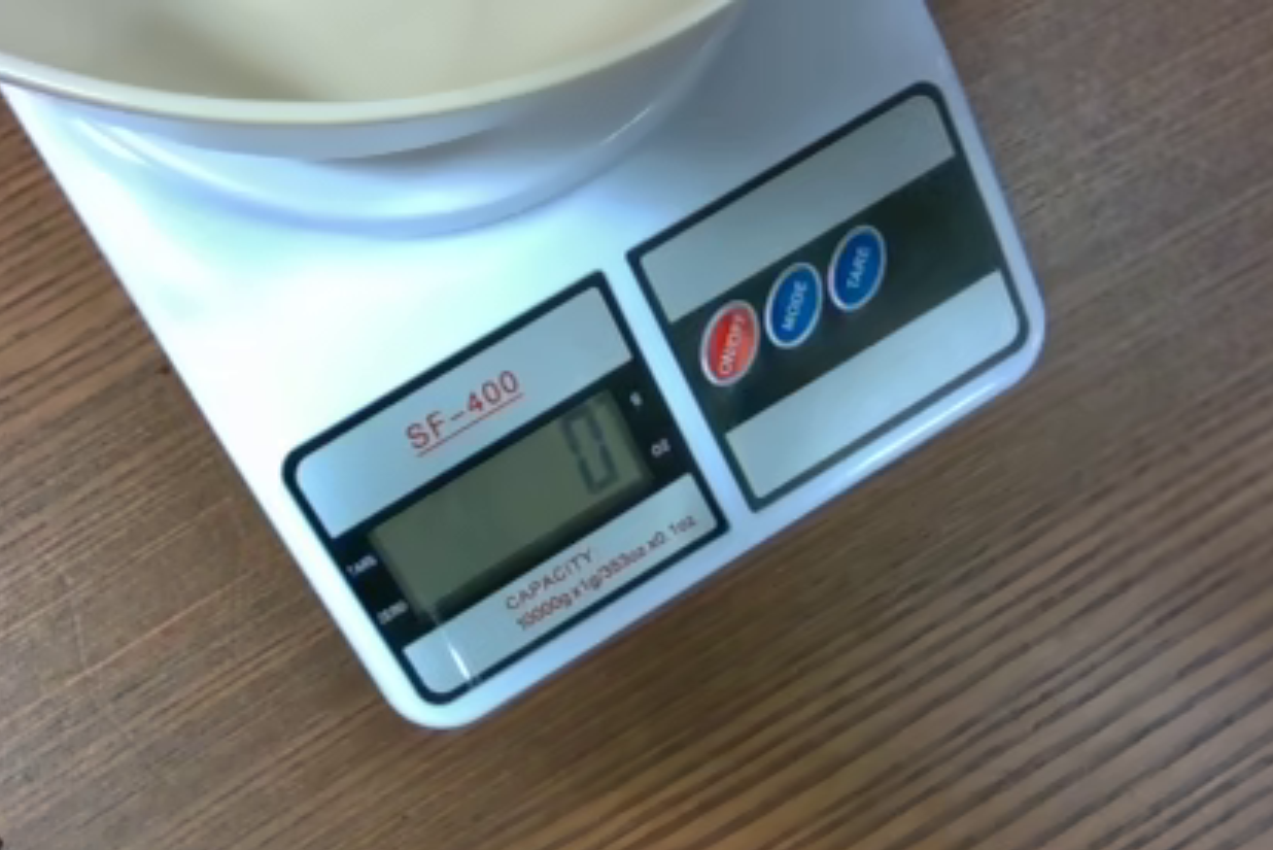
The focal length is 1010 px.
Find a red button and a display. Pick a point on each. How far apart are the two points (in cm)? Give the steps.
Red button: at (730, 344), depth ≈ 18.8 cm
Display: at (566, 468), depth ≈ 18.7 cm
Difference across the image ≈ 3.9 cm
Depth difference = 18.8 − 18.7 = 0.1 cm
Distance = √(difference across the image² + depth difference²) = √(3.9² + 0.1²) = 3.9 cm
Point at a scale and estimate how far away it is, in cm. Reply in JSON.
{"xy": [557, 341], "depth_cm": 18.1}
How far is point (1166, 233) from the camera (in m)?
0.218
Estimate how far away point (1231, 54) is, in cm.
21.6
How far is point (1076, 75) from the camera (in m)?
0.211
